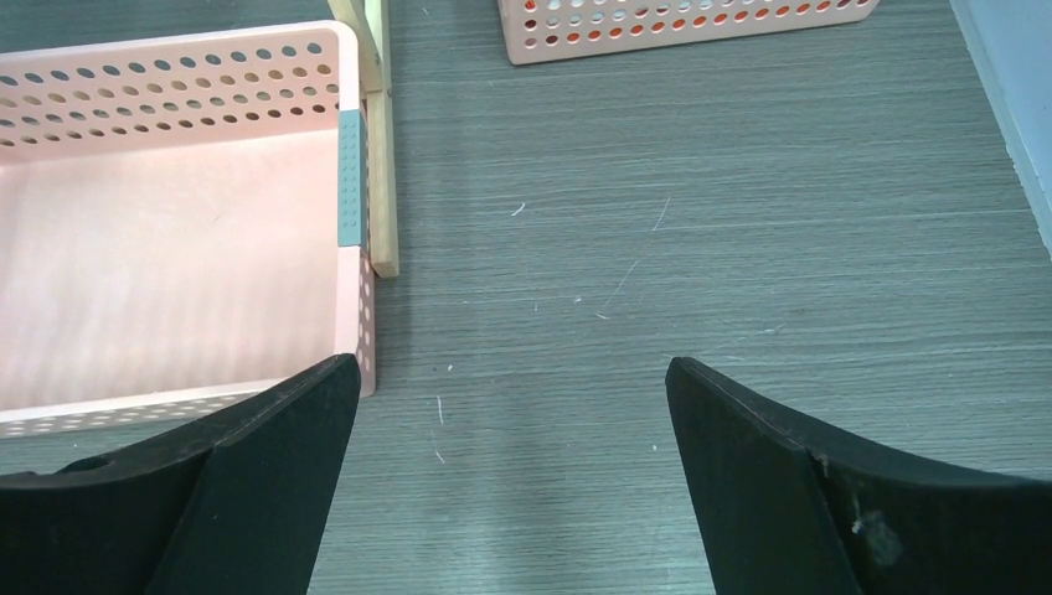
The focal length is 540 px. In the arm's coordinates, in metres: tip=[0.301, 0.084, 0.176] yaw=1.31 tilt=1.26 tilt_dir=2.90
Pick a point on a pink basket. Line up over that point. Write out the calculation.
Pink basket: at (184, 288)
Where the gripper would land: (527, 446)
Error right in the image ≈ -0.216 m
Error up in the image ≈ 0.097 m
Image right, in the arm's axes = (cos(yaw), sin(yaw)) = (cos(1.31), sin(1.31)) = (0.258, 0.966)
Image up, in the arm's axes = (-sin(yaw), cos(yaw)) = (-0.966, 0.258)
Move = error right * image right + error up * image up = -0.216 * (0.258, 0.966) + 0.097 * (-0.966, 0.258) = (-0.149, -0.184) m
Goal = tip + move = (0.301, 0.084) + (-0.149, -0.184) = (0.152, -0.100) m
Distance to move = sqrt((-0.149)^2 + (-0.184)^2) = 0.237 m
Lined up to begin with (within 0.02 m)? 0.237 >= 0.02, so no
